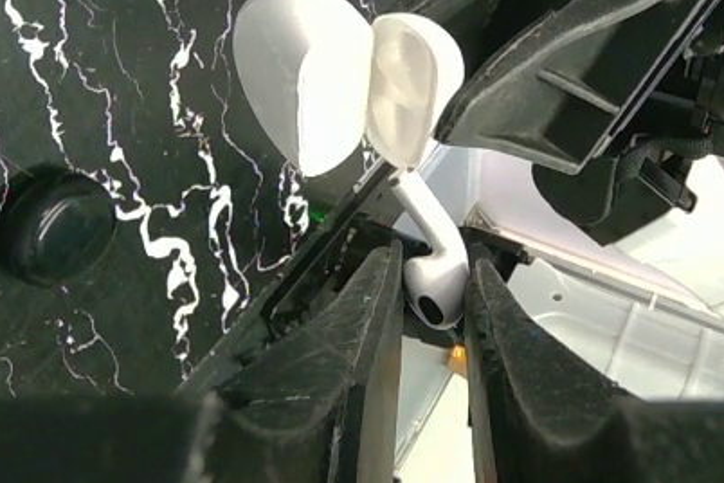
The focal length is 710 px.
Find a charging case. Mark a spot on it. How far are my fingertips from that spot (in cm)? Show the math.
Where the fingertips would meet: at (432, 250), depth ≈ 14.9 cm
Charging case: at (379, 78), depth ≈ 16.5 cm
Ahead = object depth - fingertip depth = 16.5 - 14.9 = 1.6 cm
Right of the fingertips ≈ -1.3 cm
Down from the fingertips ≈ -3.8 cm
Straight-line distance = sqrt(ahead^2 + right^2 + down^2) = sqrt(1.6^2 + (-1.3)^2 + (-3.8)^2) = 4.3 cm
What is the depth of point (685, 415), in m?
0.03
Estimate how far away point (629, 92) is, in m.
0.22
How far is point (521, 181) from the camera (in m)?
0.84
